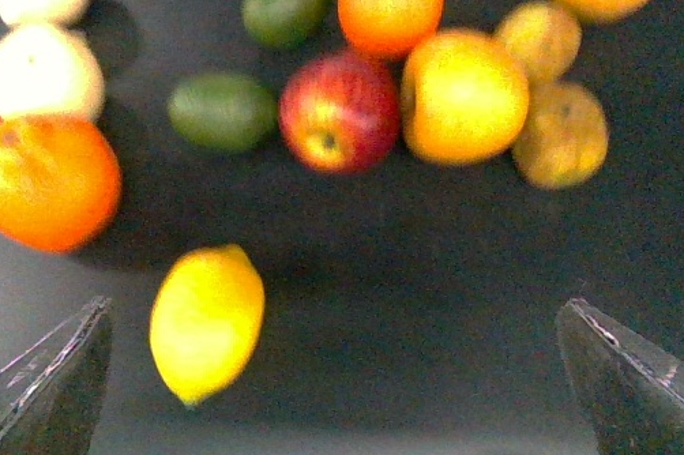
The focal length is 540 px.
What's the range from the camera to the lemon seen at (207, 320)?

302 mm

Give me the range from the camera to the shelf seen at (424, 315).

345 mm

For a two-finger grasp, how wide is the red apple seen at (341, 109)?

79 mm

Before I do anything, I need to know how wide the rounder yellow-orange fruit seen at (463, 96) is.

80 mm

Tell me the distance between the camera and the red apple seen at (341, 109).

346 mm

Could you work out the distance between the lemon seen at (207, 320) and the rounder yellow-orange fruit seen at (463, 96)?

206 mm

